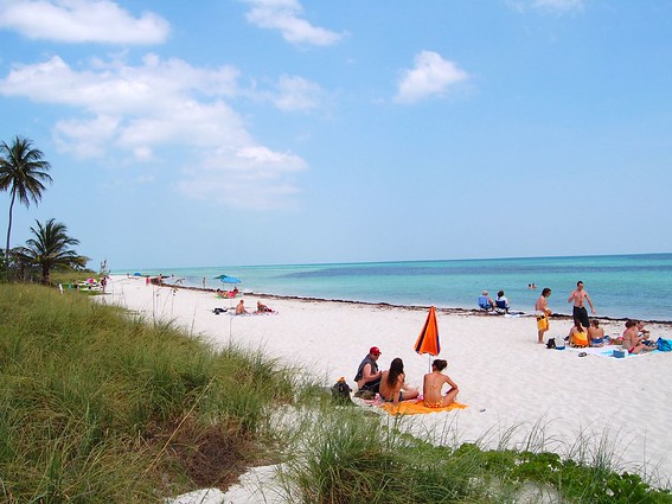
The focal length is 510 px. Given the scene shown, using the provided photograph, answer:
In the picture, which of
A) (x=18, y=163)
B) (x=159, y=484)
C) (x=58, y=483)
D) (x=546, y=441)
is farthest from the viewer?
(x=18, y=163)

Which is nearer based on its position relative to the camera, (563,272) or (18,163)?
(18,163)

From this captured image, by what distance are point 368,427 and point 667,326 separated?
56.8 ft

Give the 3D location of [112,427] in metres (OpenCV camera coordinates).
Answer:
(-1.63, 1.27, 3.69)

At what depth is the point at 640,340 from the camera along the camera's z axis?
11612mm

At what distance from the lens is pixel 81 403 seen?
12.1ft

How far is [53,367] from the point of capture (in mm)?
4279

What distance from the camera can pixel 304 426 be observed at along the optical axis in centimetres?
413

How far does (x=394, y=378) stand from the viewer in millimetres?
7200

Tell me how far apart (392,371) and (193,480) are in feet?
13.5

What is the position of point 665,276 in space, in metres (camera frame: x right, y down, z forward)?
(31.51, 2.40, 49.27)

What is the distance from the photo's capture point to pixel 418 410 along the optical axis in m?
6.78

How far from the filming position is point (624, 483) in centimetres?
316

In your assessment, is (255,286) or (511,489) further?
(255,286)

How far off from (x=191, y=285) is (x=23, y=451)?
58043 mm

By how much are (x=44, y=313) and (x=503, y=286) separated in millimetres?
44192

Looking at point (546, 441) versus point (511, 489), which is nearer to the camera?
point (511, 489)

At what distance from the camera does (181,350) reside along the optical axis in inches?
213

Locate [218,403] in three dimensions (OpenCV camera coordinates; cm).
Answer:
(-99, 129, 432)

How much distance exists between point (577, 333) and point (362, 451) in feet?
34.5

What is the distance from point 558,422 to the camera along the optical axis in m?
6.33

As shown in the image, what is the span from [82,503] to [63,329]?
3.78m

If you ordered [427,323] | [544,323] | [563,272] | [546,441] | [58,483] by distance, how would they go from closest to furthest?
[58,483] < [546,441] < [427,323] < [544,323] < [563,272]
